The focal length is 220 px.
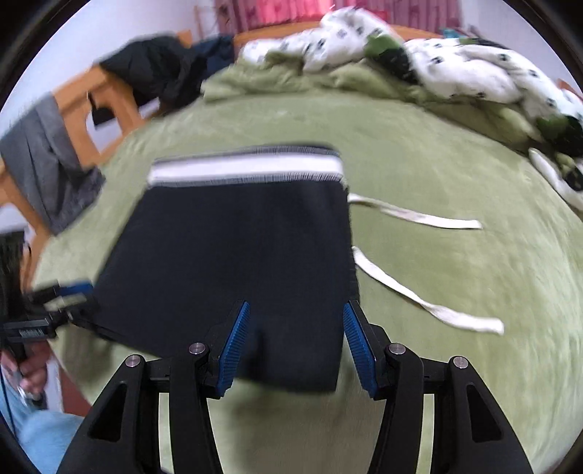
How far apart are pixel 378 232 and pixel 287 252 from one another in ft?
0.377

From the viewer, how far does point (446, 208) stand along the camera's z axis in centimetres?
24.6

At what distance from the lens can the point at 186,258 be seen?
0.195 meters

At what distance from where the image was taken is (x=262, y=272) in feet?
0.571

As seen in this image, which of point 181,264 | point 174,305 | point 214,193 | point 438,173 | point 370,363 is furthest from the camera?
point 438,173

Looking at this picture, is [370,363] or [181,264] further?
[181,264]

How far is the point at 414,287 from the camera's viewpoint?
0.192 m

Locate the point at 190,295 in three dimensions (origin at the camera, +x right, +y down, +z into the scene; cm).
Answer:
(-8.9, 4.0, 17.3)

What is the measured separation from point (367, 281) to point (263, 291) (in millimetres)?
100

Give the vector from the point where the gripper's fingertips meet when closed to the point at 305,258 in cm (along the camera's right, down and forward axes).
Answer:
(0.7, -2.9, 4.5)

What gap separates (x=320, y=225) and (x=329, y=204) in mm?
23

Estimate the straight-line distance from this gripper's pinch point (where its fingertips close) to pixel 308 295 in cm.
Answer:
3.2

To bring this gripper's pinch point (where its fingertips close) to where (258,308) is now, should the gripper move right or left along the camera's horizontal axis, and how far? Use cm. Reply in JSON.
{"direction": "left", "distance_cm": 2.9}

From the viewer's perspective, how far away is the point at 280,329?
15.1 cm

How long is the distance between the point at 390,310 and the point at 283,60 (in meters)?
0.745

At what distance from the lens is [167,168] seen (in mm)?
293

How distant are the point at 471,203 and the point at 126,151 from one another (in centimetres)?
93.4

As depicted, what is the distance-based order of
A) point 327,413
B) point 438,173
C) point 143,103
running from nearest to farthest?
point 327,413 < point 438,173 < point 143,103

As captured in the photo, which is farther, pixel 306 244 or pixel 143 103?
pixel 143 103

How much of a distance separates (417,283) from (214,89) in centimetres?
87.2

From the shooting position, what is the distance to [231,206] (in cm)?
21.9

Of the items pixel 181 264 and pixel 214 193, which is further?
pixel 214 193

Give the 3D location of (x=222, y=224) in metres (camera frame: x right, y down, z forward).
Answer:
(-0.071, -0.023, 0.209)

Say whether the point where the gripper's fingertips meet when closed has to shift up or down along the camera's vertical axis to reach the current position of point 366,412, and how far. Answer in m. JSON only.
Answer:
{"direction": "down", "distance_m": 0.091}

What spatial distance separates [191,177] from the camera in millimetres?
264

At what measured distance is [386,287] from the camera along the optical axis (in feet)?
0.644

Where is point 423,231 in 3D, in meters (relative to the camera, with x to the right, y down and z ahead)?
(0.148, -0.019, 0.229)
